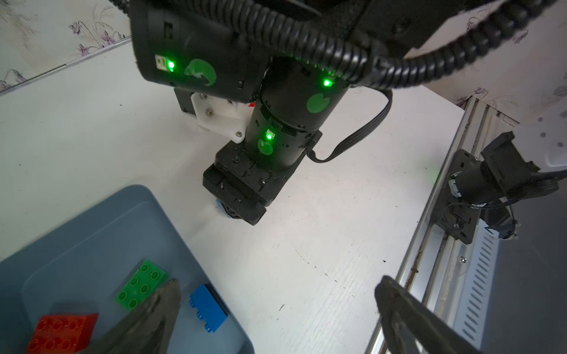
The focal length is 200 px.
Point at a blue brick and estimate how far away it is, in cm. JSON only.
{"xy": [209, 311], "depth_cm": 23.1}
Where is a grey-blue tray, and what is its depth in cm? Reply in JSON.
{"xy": [68, 274], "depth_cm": 25.6}
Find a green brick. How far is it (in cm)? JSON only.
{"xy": [148, 278], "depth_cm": 24.7}
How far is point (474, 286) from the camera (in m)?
0.320
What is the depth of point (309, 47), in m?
0.072
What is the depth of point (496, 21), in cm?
6.3
